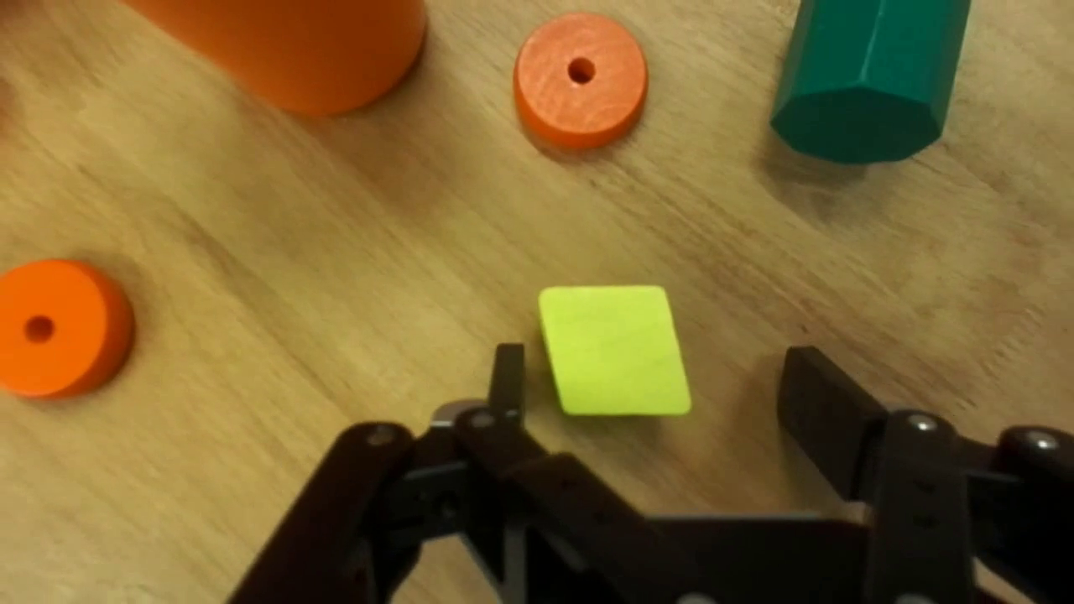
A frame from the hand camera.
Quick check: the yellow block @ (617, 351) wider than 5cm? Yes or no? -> no
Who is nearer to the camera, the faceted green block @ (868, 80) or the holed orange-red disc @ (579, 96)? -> the faceted green block
